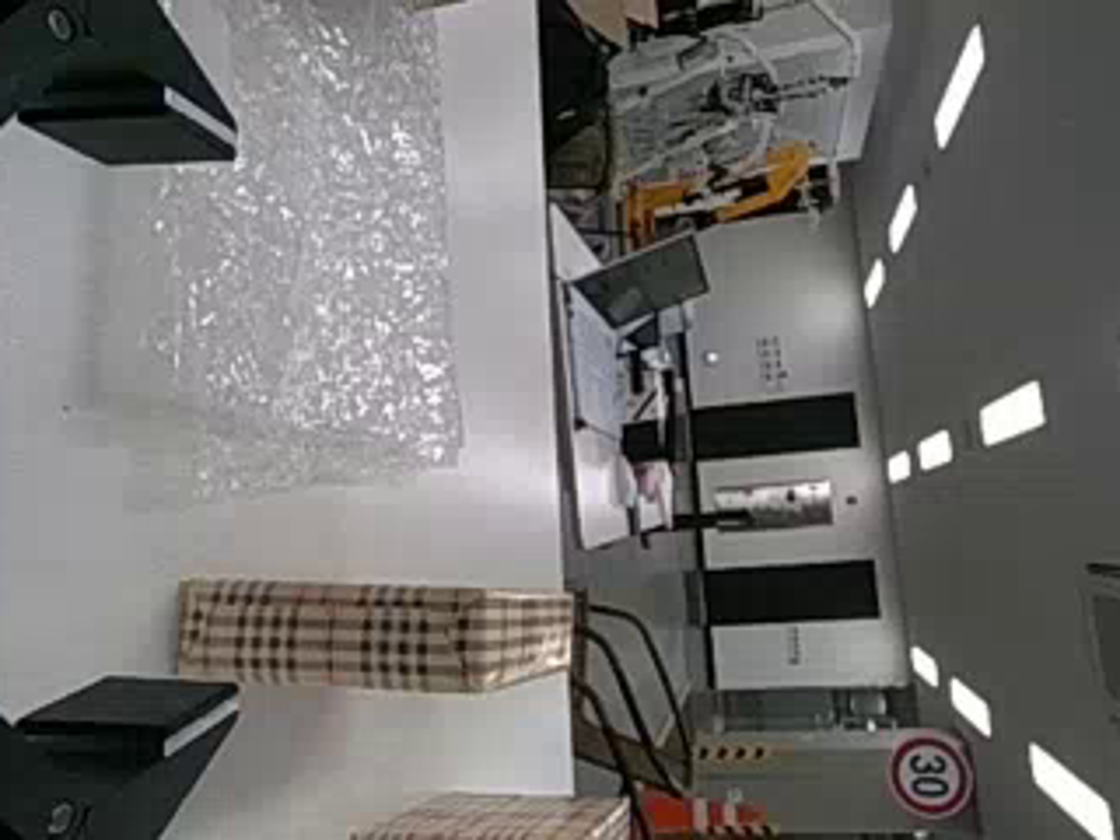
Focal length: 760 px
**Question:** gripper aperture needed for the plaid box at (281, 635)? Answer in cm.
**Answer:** It's about 2.9 cm across.

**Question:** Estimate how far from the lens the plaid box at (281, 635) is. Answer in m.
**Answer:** It's roughly 0.226 m from the lens.

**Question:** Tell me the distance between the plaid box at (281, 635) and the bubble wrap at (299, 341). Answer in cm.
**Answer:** Around 11.7 cm, point to point.

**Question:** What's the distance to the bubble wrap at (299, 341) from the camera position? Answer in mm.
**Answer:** Close to 293 mm.

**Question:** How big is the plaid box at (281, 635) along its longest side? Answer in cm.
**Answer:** 13.0 cm end to end.

